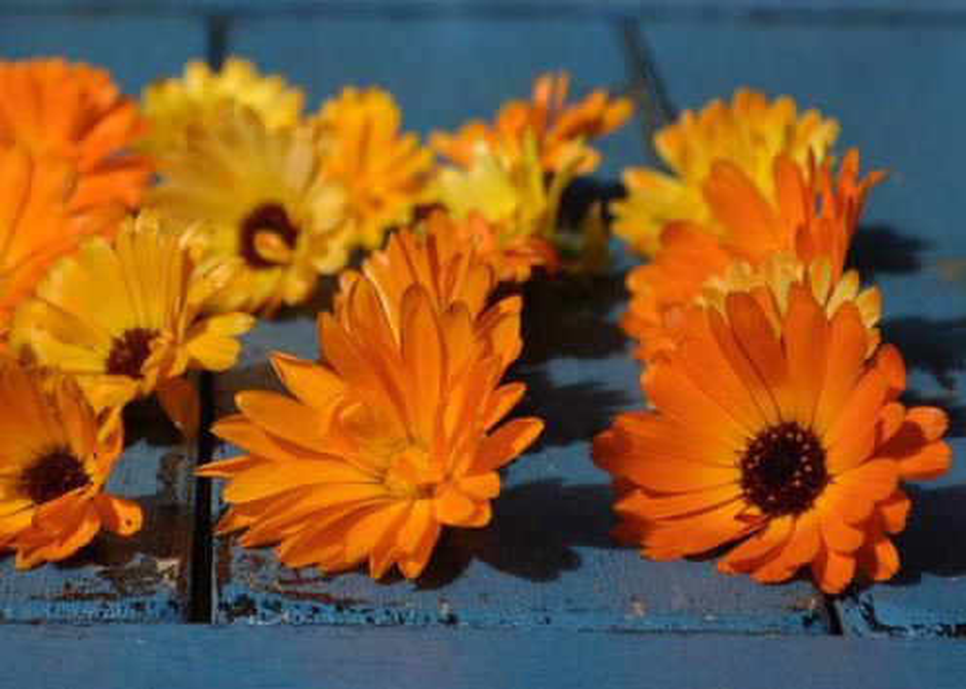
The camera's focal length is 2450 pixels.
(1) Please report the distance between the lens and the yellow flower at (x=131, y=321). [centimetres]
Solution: It's about 47.1 cm away.
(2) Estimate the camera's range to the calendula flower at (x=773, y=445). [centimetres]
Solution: It's 44.2 cm away.
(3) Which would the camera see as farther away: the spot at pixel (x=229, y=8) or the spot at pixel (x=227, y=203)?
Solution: The spot at pixel (x=229, y=8) is more distant.
